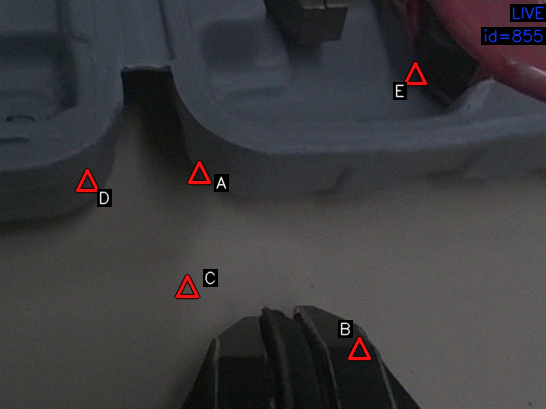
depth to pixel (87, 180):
3.6 in.
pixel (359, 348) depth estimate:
3.1 in.
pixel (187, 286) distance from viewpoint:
4.0 in.
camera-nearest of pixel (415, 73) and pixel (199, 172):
Pixel (199, 172).
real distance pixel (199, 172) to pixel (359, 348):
1.7 in.
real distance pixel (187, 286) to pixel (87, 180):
1.0 in.
